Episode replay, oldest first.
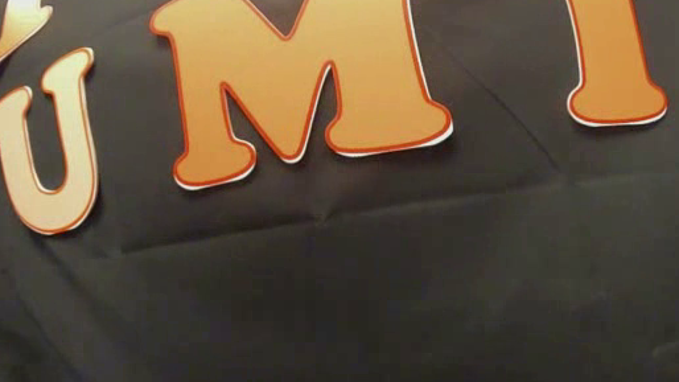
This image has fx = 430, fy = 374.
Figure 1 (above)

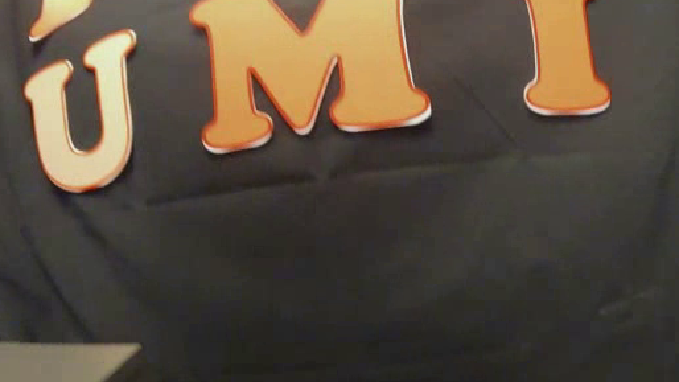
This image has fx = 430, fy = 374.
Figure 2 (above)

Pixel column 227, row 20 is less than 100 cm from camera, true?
yes
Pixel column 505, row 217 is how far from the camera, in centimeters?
64.7
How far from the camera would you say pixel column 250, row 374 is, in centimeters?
73.6
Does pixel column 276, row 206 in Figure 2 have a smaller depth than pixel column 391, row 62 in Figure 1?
no
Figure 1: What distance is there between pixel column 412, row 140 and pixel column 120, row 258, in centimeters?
46.2
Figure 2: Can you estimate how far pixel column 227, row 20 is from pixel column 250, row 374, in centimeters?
71.8
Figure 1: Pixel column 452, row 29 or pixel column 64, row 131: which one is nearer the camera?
pixel column 452, row 29
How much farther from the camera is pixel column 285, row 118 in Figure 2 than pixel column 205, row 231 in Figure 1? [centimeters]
10.2
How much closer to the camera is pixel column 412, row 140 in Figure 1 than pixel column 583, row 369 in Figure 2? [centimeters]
17.9
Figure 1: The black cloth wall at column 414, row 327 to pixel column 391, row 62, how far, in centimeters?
38.3
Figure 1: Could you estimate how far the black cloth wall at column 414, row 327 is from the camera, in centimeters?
52.9
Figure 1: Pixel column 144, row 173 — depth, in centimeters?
56.4
